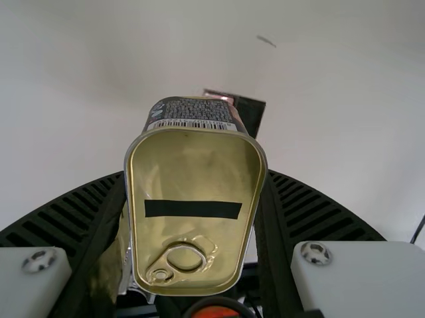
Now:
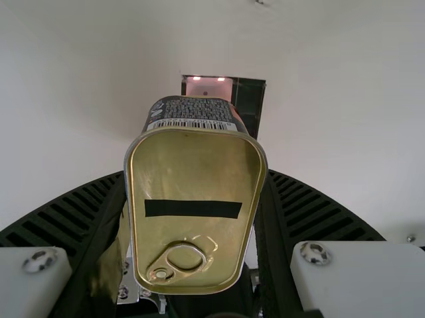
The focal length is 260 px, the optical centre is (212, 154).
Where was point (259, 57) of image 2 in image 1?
[263, 84]
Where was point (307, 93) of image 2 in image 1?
[294, 116]
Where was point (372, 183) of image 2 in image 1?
[332, 194]
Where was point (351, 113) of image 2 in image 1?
[323, 136]
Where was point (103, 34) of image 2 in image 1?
[148, 48]
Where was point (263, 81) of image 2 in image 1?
[264, 103]
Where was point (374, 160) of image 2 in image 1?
[335, 175]
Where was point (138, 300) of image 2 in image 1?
[126, 291]
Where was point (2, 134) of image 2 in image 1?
[41, 119]
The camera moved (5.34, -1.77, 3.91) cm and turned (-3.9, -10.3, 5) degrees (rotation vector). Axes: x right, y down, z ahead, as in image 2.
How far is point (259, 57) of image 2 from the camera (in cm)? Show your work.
Match in image 1: (263, 84)
Lens distortion: small
With the camera's turn undone = (263, 84) rotated by (3.9, 10.3, -5) degrees = (308, 54)
Parallax in x = 308 - 259 = 49 px
Pixels from centre = 308 - 212 = 96 px
Depth = (focal length * move right - pixels from centre * move ahead) / parallax = (260 * 5.34 - 96 * 3.91) / 49 = (1388.4 - 375.36) / 49 = 1013.04 / 49 = 20.7 cm
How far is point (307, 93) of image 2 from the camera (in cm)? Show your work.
Match in image 1: (294, 116)
Lens distortion: small
With the camera's turn undone = (294, 116) rotated by (3.9, 10.3, -5) degrees = (346, 84)
Parallax in x = 346 - 307 = 39 px
Pixels from centre = 346 - 212 = 134 px
Depth = (focal length * move right - pixels from centre * move ahead) / parallax = (260 * 5.34 - 134 * 3.91) / 39 = (1388.4 - 523.94) / 39 = 864.46 / 39 = 22.2 cm
